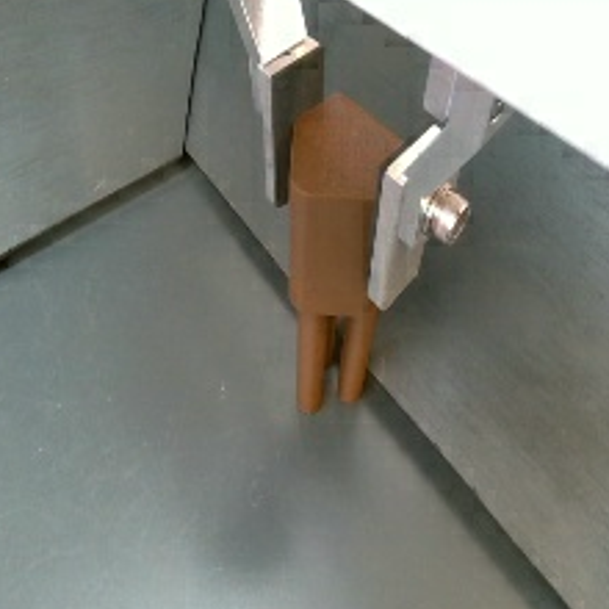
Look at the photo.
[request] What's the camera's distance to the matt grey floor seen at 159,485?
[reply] 18.4 cm
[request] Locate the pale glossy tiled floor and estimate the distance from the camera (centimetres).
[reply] not in the image
